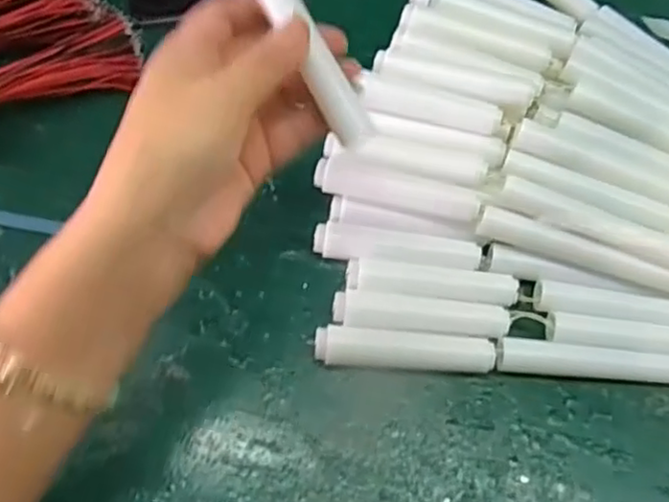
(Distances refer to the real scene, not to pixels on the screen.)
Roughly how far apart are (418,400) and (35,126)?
28.2 centimetres

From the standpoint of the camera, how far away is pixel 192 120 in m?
0.248

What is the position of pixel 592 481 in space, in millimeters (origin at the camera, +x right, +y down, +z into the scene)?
(122, 109, 331)

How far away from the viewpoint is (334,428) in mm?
337

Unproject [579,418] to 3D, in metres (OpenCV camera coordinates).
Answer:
(0.121, 0.083, 0.344)

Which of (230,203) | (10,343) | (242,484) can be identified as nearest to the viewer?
(10,343)

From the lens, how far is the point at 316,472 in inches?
12.93

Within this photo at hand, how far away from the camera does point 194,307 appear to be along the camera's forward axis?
0.360 m

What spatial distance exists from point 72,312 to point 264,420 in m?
0.130

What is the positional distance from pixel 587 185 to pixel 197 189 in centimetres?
22.2

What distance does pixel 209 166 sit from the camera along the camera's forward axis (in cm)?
25.3

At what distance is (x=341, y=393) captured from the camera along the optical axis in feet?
1.132

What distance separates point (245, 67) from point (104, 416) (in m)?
0.188

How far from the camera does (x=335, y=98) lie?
0.937ft

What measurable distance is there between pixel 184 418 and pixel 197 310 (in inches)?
2.21

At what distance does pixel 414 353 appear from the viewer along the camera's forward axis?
0.343 metres

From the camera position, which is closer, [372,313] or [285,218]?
[372,313]

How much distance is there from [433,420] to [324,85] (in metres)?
0.173

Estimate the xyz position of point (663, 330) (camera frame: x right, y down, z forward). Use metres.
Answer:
(0.167, 0.040, 0.353)

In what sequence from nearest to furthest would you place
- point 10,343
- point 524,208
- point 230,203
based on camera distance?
point 10,343 → point 230,203 → point 524,208

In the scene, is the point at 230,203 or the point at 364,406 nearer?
the point at 230,203

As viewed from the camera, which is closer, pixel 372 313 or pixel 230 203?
pixel 230 203

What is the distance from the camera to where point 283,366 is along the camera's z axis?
35.2 cm
